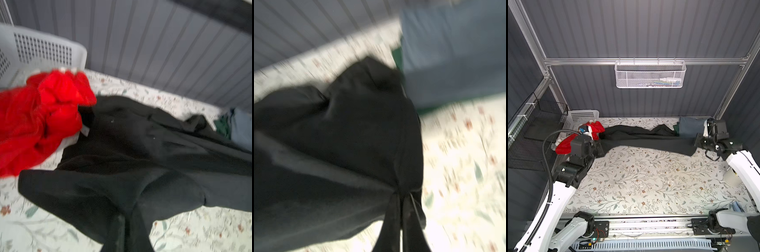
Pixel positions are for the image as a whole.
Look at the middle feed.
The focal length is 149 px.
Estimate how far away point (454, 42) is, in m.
0.325
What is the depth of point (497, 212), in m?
0.270
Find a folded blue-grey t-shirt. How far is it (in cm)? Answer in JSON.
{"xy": [466, 51], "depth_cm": 31.5}
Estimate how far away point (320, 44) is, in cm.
50.9
